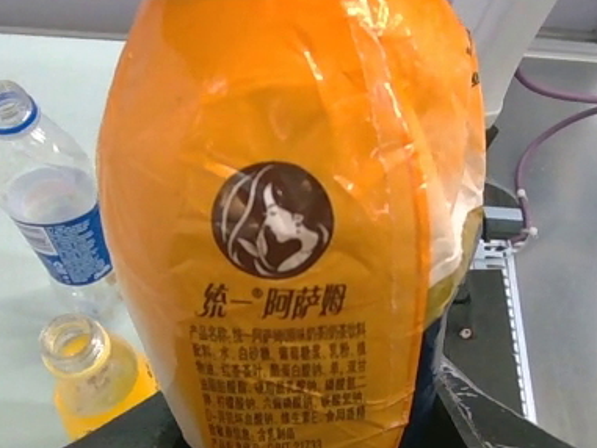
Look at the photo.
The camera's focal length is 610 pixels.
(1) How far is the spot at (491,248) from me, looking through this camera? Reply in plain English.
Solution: The spot at (491,248) has a depth from the camera of 57.9 centimeters.
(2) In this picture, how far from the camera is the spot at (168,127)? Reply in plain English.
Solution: From the viewpoint of this photo, the spot at (168,127) is 7.5 centimeters away.
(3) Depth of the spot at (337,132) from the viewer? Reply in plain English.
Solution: Looking through the camera, the spot at (337,132) is about 7.3 centimeters away.
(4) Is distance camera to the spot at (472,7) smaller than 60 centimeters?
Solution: yes
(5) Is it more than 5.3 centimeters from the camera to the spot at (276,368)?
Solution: yes
